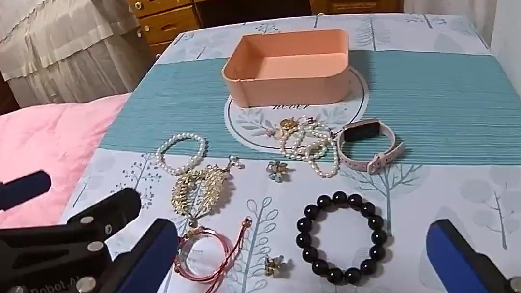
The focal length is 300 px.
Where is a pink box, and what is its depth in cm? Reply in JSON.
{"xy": [296, 66], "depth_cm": 46.2}
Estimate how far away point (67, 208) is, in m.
0.337
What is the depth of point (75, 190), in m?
0.359
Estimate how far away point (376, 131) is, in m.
0.339
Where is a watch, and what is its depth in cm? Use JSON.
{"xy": [369, 127], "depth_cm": 33.3}
